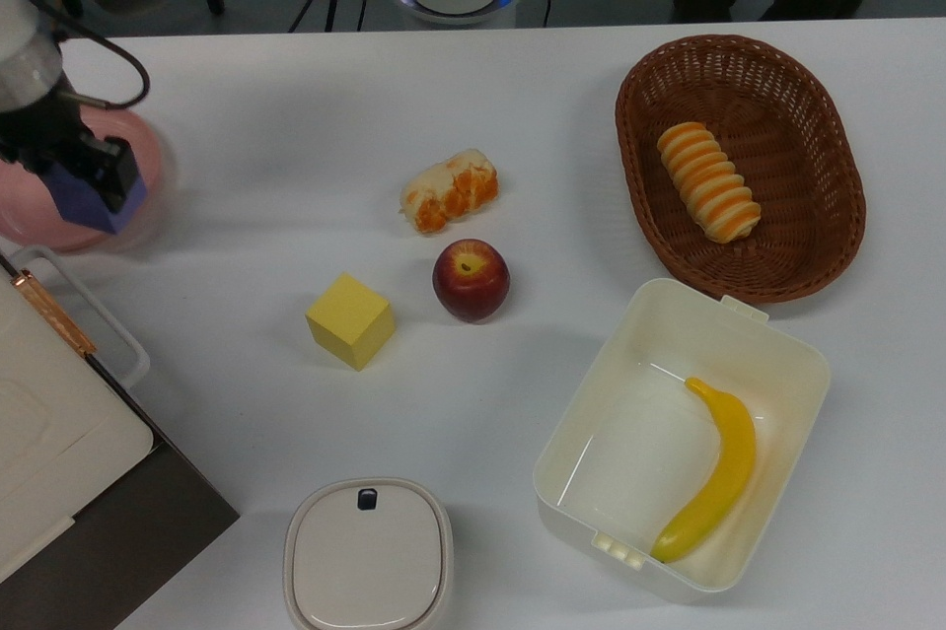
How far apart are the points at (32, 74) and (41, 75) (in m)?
0.010
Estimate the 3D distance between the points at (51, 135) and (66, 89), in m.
0.039
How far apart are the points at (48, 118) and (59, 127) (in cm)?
1.5
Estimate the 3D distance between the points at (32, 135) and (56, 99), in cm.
3.5
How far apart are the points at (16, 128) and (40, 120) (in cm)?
2.0
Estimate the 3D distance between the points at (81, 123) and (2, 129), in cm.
6.0
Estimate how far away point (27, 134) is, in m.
0.698
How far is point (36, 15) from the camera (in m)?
0.641
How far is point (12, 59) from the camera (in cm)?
62.9
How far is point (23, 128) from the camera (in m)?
0.691
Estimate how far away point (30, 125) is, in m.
0.692
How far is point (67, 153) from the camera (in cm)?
75.0
